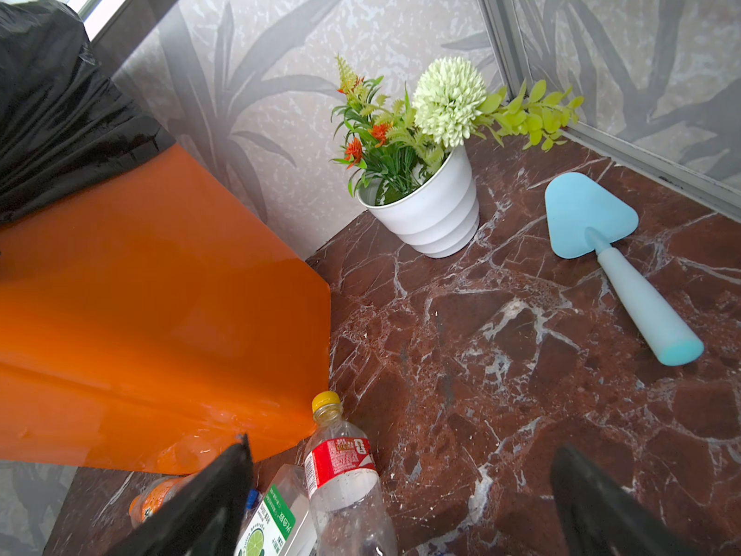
If you cut the photo in half but wanted to keep the blue trowel at (x=592, y=218), which half would you throw away, right or left? Left
Seen from the camera, would moving rightward make the gripper's sideways miss of the blue trowel at (x=592, y=218) worse? No
